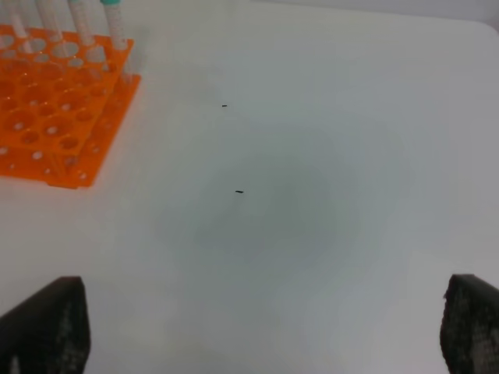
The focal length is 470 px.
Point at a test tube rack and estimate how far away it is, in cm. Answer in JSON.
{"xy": [65, 101], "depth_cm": 46.8}
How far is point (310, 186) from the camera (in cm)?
47.2
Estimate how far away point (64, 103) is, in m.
0.47
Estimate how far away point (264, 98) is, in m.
0.55
